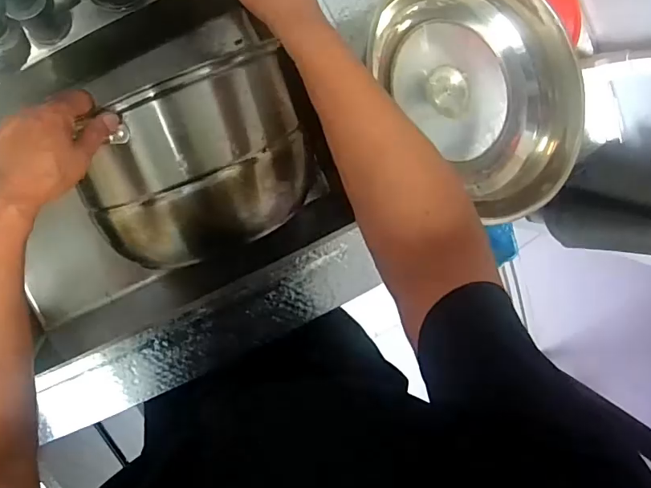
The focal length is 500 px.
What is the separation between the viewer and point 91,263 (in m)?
0.72

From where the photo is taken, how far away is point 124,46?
0.68 m

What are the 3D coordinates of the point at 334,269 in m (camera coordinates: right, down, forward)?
(0.012, 0.033, 0.647)

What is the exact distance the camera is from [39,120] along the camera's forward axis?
35.1 cm

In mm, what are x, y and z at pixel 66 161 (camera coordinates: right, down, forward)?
(-213, -70, 366)

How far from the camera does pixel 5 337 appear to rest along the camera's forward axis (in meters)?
0.30

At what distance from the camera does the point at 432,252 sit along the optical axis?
356mm

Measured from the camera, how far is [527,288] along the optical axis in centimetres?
172.1

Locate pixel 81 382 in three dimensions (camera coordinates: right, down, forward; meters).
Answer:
(-0.308, 0.184, 0.564)

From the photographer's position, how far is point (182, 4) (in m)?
0.68

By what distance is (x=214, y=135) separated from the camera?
50.3 cm

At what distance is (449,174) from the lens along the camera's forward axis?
0.37m
